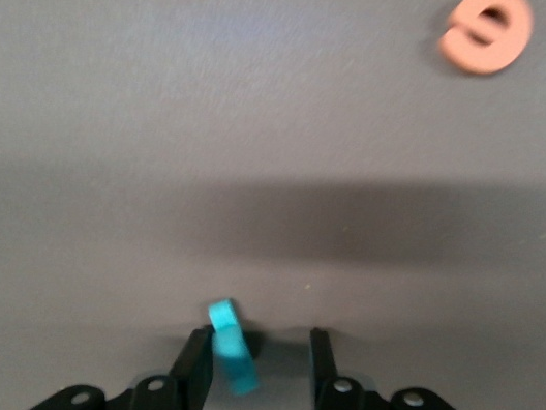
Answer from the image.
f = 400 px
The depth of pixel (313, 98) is 142 mm.
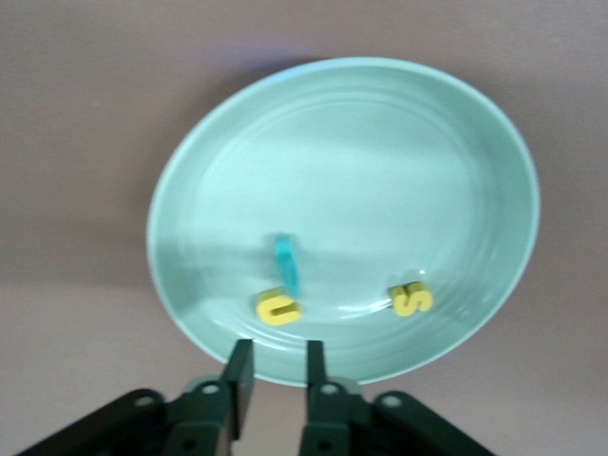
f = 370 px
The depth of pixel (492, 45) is 168 mm.
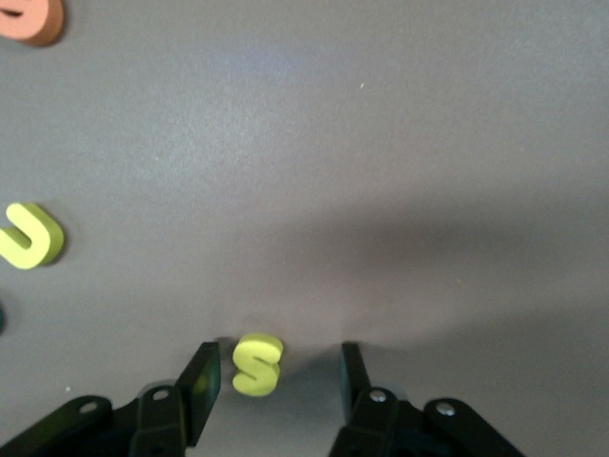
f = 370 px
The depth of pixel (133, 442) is 88 mm.
